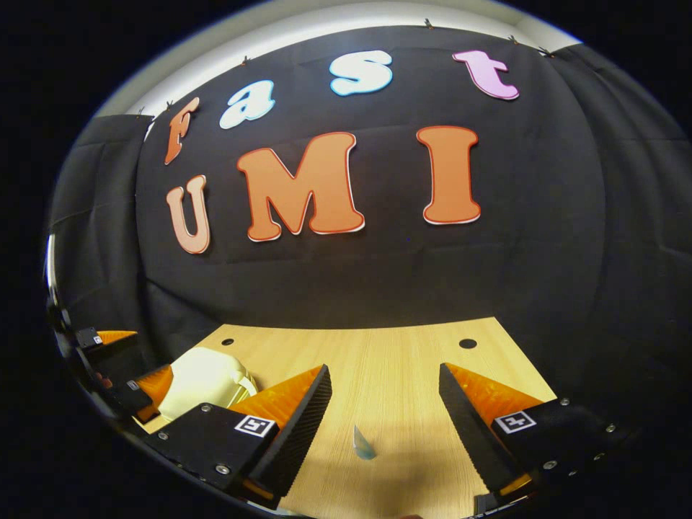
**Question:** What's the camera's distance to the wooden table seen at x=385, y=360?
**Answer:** Around 0.569 metres.

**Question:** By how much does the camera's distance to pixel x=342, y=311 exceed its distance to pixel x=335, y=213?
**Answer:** Around 0.123 metres.

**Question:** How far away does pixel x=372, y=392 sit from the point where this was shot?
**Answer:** Around 0.450 metres.

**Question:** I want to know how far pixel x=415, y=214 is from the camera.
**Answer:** Around 0.584 metres.

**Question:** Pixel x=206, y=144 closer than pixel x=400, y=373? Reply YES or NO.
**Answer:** NO.

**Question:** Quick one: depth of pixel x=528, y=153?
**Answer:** Around 0.440 metres.

